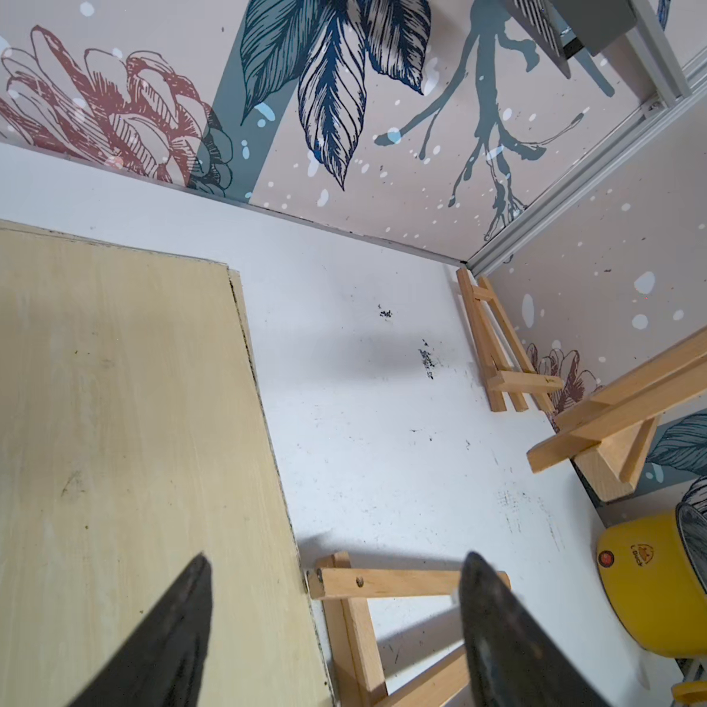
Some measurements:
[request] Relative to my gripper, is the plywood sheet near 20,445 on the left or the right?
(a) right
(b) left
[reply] (b) left
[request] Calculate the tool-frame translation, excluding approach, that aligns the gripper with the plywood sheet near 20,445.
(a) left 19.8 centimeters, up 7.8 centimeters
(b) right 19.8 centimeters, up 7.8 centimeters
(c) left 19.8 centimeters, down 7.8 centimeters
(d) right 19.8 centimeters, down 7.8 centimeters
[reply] (c) left 19.8 centimeters, down 7.8 centimeters
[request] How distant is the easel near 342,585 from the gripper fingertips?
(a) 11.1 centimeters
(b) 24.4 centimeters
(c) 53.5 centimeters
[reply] (b) 24.4 centimeters
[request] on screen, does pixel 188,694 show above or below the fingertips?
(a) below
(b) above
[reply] (a) below
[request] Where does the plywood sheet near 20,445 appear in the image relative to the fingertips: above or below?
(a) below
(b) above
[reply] (b) above
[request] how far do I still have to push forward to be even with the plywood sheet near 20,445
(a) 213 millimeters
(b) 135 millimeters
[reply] (b) 135 millimeters
